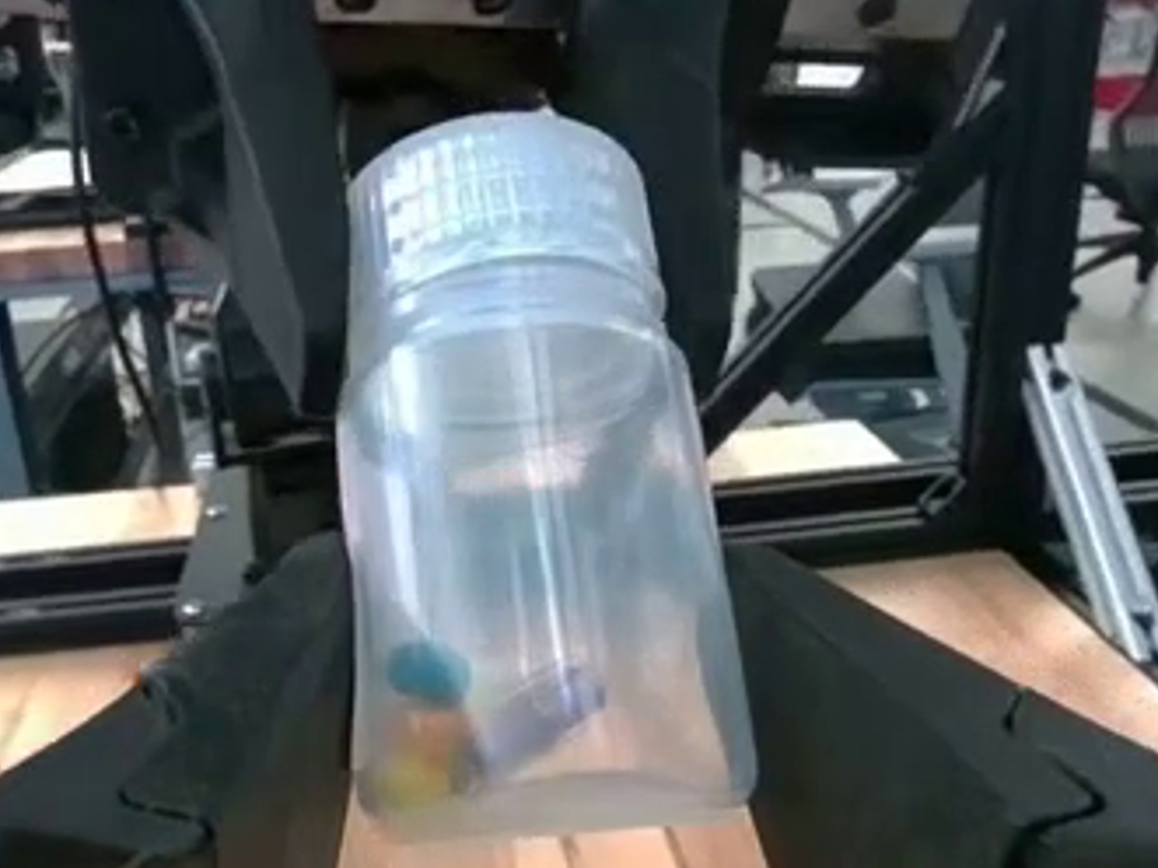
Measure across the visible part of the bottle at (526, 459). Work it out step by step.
True size: about 6.9 cm
Opposite edges: (495, 118), (560, 832)
Size in the image = sqrt((560 - 495)^2 + (832 - 118)^2) = 717 px
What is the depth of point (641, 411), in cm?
10.5
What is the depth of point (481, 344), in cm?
10.6
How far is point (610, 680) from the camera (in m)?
0.093
